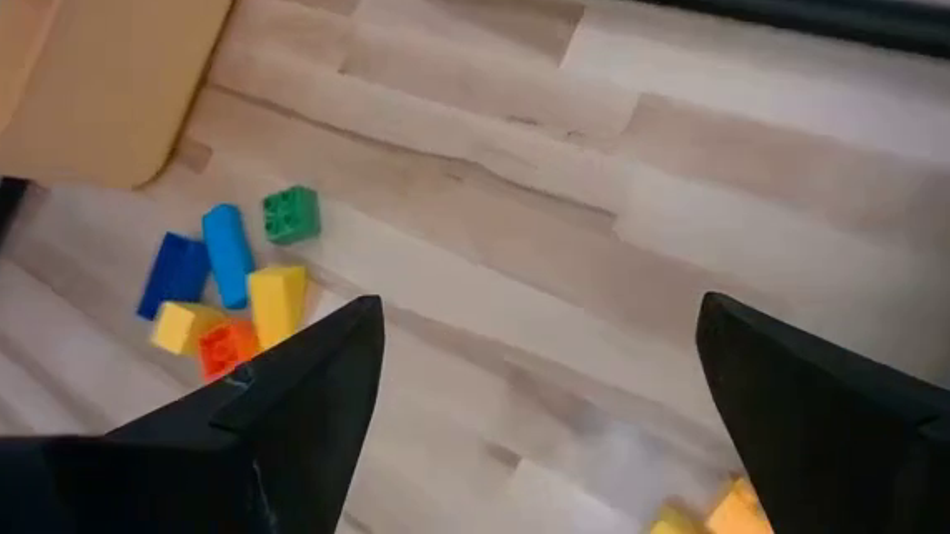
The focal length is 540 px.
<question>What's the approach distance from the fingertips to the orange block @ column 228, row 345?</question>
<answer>around 8.4 inches</answer>
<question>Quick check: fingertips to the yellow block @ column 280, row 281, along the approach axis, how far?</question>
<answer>around 8.8 inches</answer>
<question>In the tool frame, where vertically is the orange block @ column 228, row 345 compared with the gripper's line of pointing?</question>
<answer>down: 5.6 inches</answer>
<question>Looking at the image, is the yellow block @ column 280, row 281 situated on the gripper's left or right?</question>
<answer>left</answer>
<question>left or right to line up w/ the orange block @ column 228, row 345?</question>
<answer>left</answer>
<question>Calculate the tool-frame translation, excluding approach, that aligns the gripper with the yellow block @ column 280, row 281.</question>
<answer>left: 6.1 inches, then down: 3.9 inches</answer>
